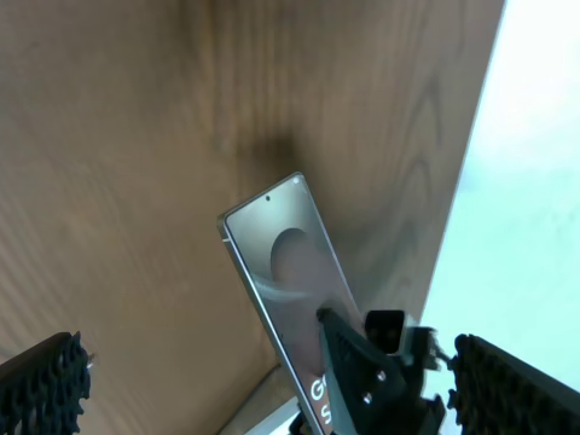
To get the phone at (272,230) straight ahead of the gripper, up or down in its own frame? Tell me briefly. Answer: Move the gripper down.
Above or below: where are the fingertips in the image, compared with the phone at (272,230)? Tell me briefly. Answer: In the image, the fingertips are below the phone at (272,230).
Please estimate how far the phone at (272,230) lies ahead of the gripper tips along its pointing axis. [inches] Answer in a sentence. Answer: To be level with the phone at (272,230), the gripper must still advance 5.5 in.
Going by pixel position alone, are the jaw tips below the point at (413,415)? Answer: No.
